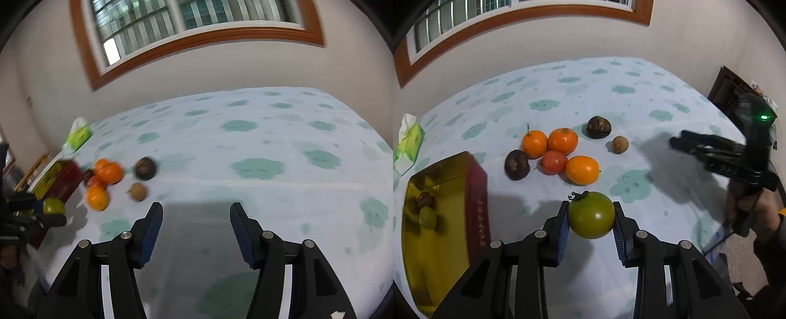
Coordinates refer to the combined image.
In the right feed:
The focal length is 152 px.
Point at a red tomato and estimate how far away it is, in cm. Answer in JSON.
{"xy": [554, 162], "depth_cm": 17.8}
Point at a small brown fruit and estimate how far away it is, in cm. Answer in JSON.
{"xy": [620, 145], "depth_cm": 21.3}
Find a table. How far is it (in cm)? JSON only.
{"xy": [614, 81], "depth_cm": 38.3}
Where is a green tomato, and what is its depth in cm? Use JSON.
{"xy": [591, 215], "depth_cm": 10.0}
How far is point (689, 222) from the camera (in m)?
0.165
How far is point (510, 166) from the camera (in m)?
0.175
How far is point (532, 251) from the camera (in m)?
0.061
